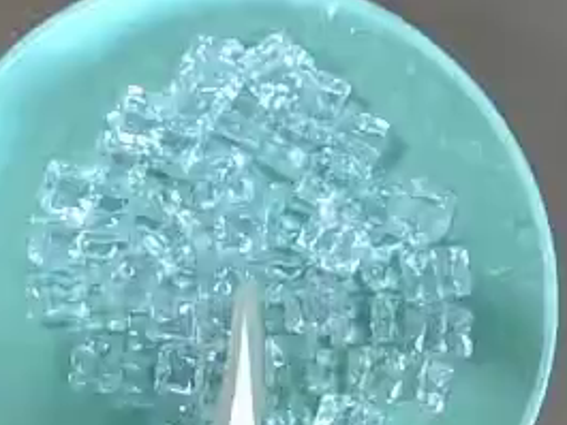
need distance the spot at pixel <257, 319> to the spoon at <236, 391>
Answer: 4.2 cm
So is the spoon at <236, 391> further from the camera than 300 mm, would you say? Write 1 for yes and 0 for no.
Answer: 0
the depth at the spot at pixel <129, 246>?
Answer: 31.0 cm
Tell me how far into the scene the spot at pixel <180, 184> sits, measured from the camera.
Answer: 30.6 cm
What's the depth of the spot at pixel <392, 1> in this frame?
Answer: 32.9 cm
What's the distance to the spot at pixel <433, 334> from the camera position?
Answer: 29.1 cm
